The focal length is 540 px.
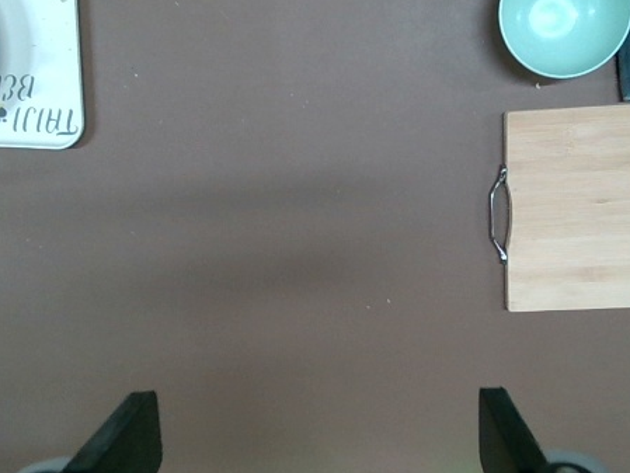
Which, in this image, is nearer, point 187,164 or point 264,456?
point 187,164

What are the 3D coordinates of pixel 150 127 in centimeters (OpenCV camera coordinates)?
(-19.2, -12.9, 64.5)

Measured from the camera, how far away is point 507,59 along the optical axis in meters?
0.573

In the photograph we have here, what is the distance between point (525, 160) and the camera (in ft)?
1.932

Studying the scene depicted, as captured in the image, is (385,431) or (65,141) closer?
(65,141)

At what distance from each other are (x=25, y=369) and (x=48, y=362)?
0.034 metres

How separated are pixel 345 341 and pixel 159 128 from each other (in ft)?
1.119

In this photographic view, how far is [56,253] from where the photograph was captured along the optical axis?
0.702 metres

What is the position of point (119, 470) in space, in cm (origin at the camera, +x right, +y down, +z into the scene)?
(-4.5, 5.4, 13.2)

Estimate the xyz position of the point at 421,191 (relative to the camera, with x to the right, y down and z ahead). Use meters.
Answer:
(0.124, -0.052, 0.623)

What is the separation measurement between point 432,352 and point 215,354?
0.897 feet

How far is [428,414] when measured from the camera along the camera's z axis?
693 millimetres

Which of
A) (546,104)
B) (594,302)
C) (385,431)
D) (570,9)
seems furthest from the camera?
(385,431)

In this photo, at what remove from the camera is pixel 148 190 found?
66.5 centimetres

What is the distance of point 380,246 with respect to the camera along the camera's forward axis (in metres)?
0.646

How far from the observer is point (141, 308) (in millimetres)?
706

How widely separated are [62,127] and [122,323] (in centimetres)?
25.3

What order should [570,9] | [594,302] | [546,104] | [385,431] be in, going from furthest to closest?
[385,431]
[594,302]
[546,104]
[570,9]

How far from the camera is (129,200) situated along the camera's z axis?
67.2cm

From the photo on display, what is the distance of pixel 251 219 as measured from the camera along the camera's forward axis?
25.90 inches

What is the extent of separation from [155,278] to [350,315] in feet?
0.806

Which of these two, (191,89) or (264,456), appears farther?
(264,456)

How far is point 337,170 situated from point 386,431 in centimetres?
34.2
